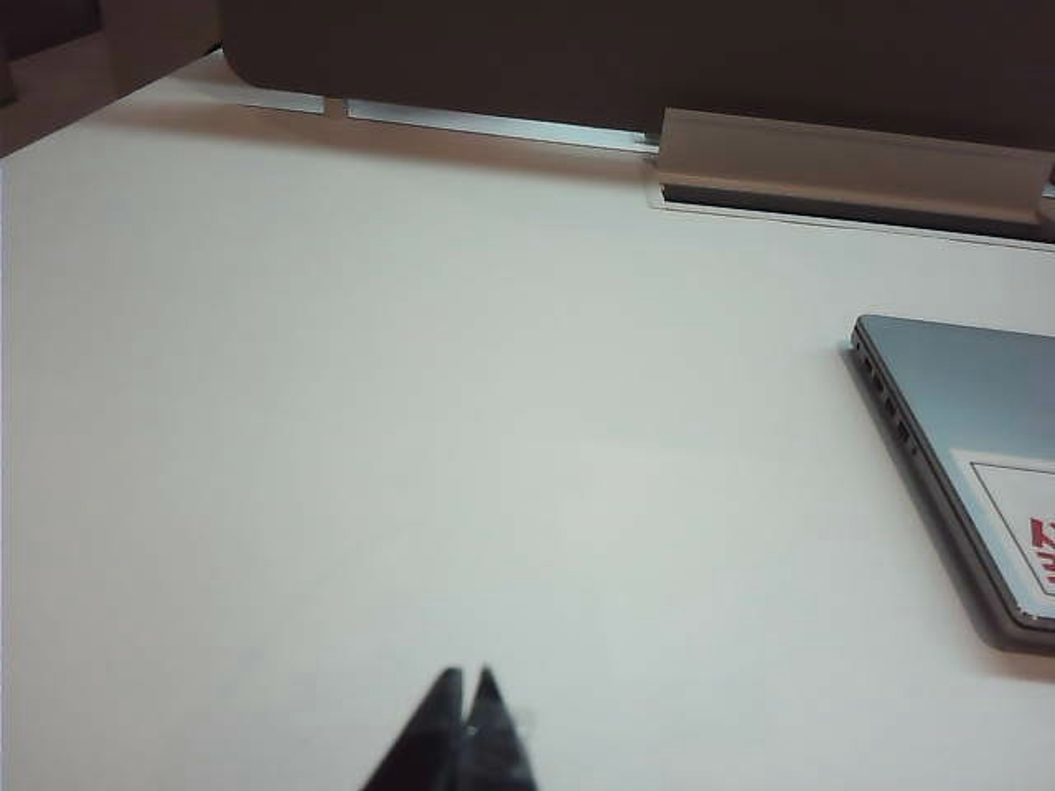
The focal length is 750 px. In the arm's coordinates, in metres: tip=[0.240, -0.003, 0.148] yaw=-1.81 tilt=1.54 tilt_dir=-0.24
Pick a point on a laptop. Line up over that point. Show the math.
Laptop: at (965, 394)
Going straight down, the gripper lands: below the picture
Gap right in the picture ≈ 0.232 m
Gap up in the picture ≈ 0.272 m
Picture right, in the arm's axes = (cos(yaw), sin(yaw)) = (cos(-1.81), sin(-1.81)) = (-0.237, -0.972)
Picture up, in the arm's axes = (-sin(yaw), cos(yaw)) = (0.972, -0.237)
Move = gap right × picture right + gap up × picture up = 0.232 × (-0.237, -0.972) + 0.272 × (0.972, -0.237) = (0.209, -0.290) m
Target = tip + move = (0.240, -0.003) + (0.209, -0.290) = (0.449, -0.293) m
Length of the move = √(0.209² + (-0.290)²) = 0.357 m
Lined up already (within 0.02 m)? 0.357 ≥ 0.02, so no
